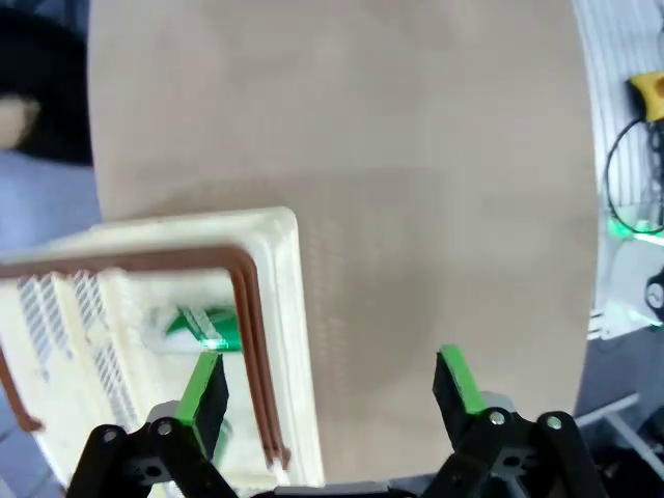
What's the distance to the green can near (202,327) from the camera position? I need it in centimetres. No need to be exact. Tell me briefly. The depth of the green can near (202,327) is 37 centimetres.
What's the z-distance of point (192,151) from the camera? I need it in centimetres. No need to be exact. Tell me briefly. In camera coordinates, point (192,151) has a depth of 37 centimetres.
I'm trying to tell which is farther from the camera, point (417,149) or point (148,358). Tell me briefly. When point (417,149) and point (148,358) are compared by camera distance, the farther is point (148,358).
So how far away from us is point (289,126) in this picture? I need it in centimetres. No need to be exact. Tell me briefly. Point (289,126) has a depth from the camera of 37 centimetres.
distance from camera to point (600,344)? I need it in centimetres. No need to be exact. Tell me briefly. The distance from the camera to point (600,344) is 134 centimetres.
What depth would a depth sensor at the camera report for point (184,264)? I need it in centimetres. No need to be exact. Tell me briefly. Point (184,264) has a depth from the camera of 19 centimetres.
